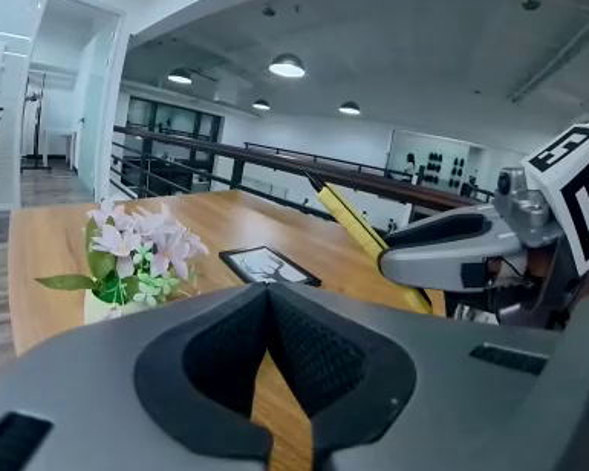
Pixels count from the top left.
**Need the closer of the surface at (181,72) and the surface at (101,22) to the camera.
A. the surface at (101,22) B. the surface at (181,72)**
A.

**Camera distance of the surface at (439,149)?
A. 65.2 ft B. 33.3 ft C. 127.6 ft D. 17.0 ft**
D.

**Please verify whether the lens is less than 7.9 ft from the surface at (370,150).
A. No B. Yes**
A.

**Please identify which of the surface at (344,277) and the surface at (135,77) is nearest the camera.
A. the surface at (344,277) B. the surface at (135,77)**
A.

